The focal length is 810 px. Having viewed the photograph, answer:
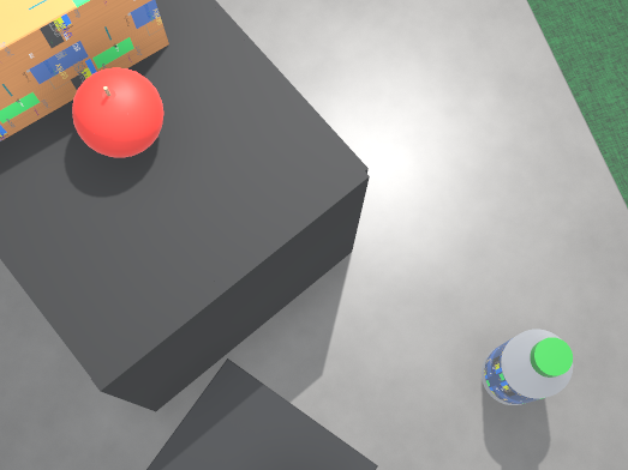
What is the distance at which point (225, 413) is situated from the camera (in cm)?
67.7

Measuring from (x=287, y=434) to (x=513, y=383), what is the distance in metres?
0.191

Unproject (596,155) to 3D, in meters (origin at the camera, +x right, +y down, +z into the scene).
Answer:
(0.284, -0.080, 0.815)

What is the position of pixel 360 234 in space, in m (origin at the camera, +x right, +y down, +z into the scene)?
(0.046, -0.001, 0.788)

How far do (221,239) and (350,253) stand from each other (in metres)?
0.239

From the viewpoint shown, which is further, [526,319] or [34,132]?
[526,319]

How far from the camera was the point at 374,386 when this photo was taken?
2.453ft

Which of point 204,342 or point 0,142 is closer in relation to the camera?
point 0,142

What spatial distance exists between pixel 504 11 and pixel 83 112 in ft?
1.655

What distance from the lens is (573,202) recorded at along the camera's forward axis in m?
0.800

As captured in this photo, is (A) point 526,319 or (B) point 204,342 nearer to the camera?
(B) point 204,342

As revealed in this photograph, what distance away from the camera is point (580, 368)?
755 mm

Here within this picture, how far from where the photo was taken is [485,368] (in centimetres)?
73.4

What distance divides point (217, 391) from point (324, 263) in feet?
0.489

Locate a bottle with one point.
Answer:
(527, 368)

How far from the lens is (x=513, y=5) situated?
86.1 centimetres

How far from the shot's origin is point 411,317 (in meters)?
0.766

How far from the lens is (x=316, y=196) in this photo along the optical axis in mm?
575
